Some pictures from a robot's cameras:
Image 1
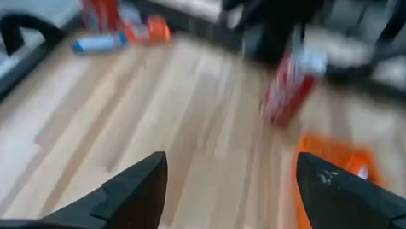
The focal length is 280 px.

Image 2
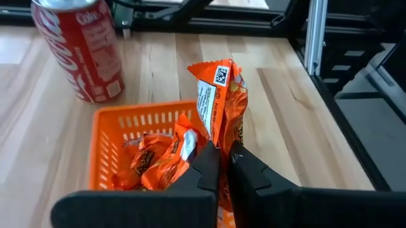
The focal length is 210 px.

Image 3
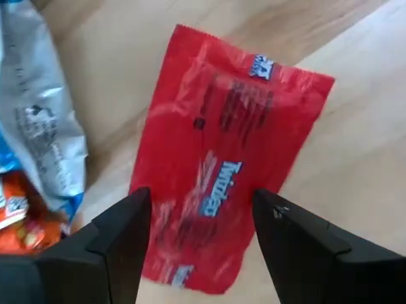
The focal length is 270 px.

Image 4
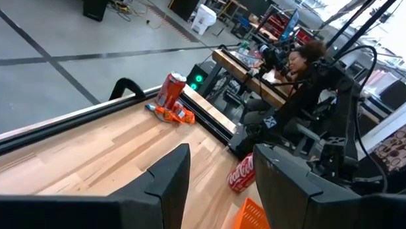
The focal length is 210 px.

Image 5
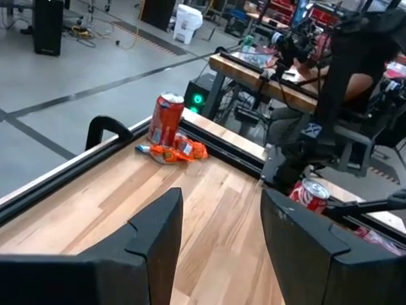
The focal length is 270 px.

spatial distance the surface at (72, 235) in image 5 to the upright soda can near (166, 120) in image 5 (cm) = 31.8
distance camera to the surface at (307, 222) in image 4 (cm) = 6.1
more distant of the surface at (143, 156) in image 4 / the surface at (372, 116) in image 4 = surface at (372, 116) in image 4
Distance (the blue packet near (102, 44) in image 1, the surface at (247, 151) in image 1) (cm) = 31.1
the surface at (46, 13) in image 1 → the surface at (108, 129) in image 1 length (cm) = 190.1
